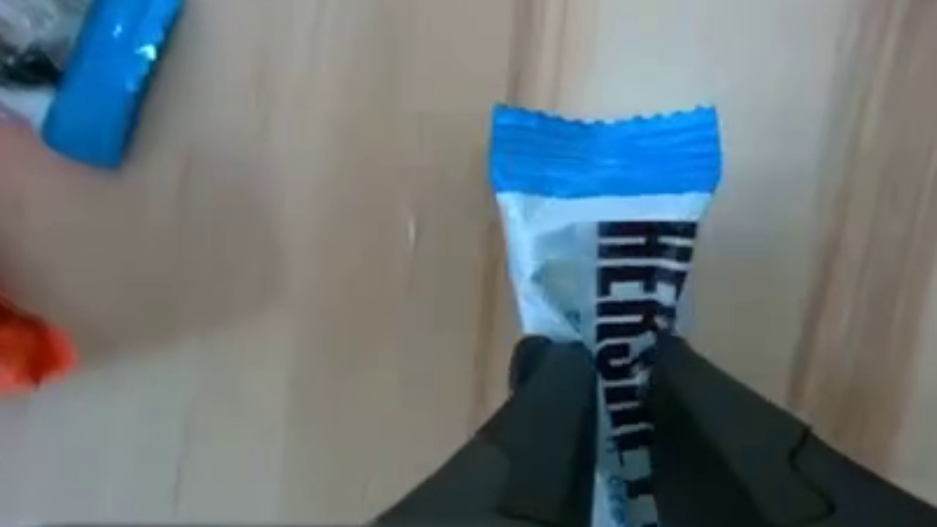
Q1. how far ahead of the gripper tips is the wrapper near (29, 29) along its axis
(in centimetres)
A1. About 2.6 cm.

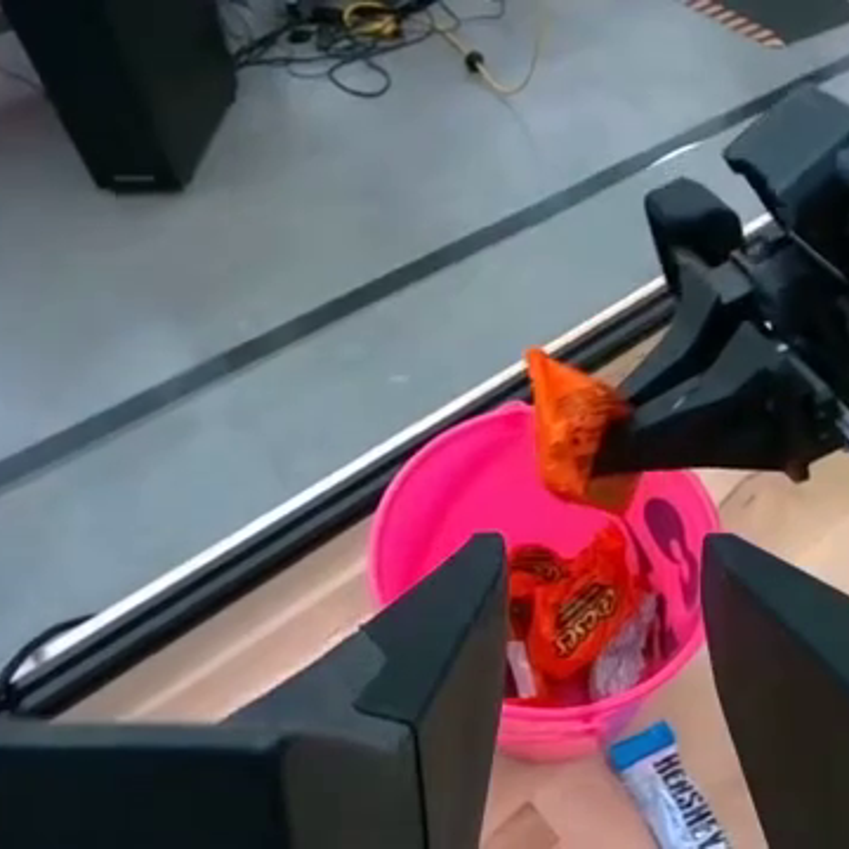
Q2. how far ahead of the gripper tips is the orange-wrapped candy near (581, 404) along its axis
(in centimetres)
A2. About 14.6 cm.

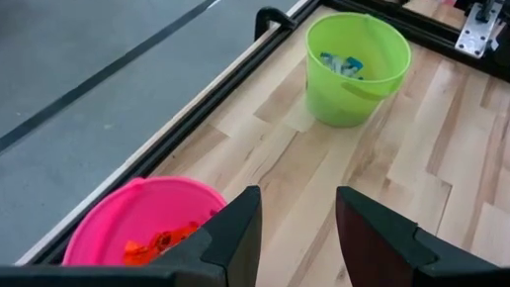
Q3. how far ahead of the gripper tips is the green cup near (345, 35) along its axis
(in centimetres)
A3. About 42.9 cm.

